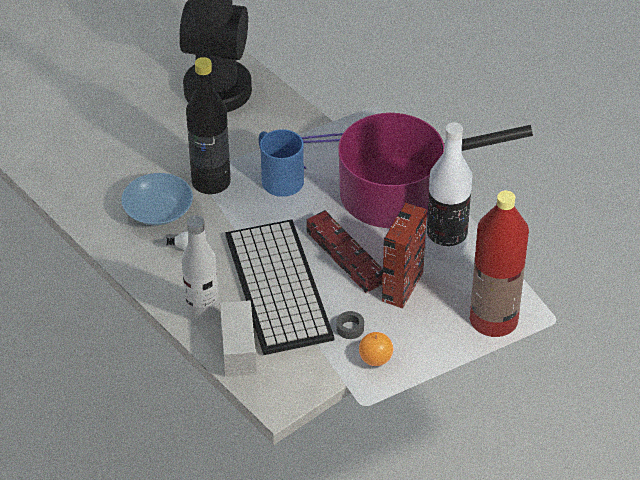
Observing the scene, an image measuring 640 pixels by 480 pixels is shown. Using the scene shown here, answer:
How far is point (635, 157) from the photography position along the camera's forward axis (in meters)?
4.66

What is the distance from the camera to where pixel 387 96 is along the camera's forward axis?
4828mm

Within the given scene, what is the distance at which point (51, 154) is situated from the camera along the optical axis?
138.27 inches

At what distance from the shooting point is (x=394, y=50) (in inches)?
195.19

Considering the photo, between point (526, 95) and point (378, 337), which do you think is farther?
point (526, 95)

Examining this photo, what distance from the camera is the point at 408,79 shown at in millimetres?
4875

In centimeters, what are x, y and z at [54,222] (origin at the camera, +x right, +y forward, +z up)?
(-50.4, 338.8, 3.3)

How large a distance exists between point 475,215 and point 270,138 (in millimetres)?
1215

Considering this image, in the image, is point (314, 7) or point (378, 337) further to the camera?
point (314, 7)

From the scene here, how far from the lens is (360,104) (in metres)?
4.81

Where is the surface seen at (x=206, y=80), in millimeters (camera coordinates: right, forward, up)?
(-207, 3254, 291)

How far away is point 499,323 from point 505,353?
106.5cm

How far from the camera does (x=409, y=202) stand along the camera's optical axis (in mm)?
3324

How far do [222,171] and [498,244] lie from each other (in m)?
0.64

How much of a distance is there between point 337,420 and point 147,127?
90.3 centimetres

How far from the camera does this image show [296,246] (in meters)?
3.32

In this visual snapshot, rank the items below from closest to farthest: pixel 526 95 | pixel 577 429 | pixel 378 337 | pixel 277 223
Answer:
pixel 378 337, pixel 277 223, pixel 577 429, pixel 526 95

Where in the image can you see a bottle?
(449, 200)
